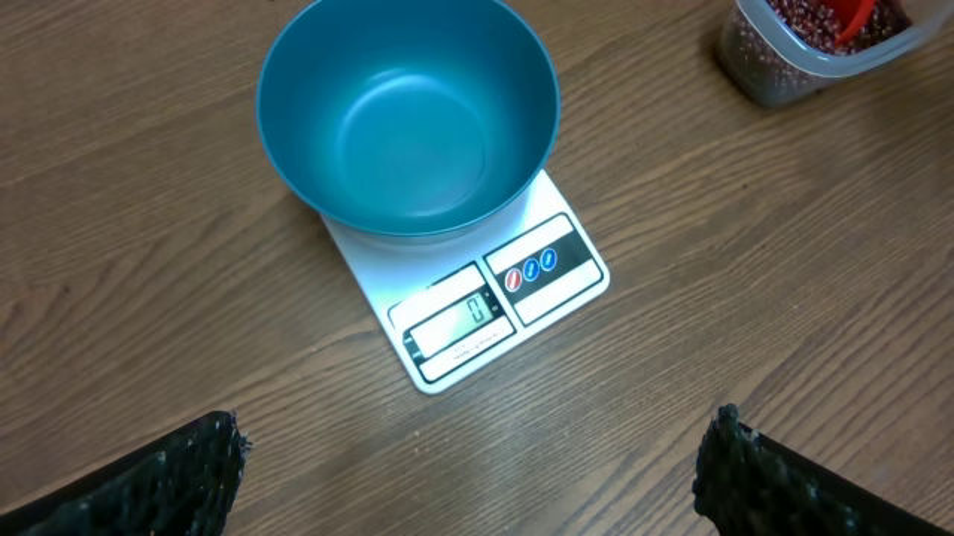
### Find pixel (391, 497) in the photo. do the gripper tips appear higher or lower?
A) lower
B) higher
B

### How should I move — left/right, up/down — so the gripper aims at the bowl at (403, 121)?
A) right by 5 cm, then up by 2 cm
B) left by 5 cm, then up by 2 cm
B

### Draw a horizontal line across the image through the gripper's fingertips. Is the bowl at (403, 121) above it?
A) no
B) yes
B

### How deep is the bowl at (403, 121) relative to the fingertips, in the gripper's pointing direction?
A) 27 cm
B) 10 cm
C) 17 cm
A

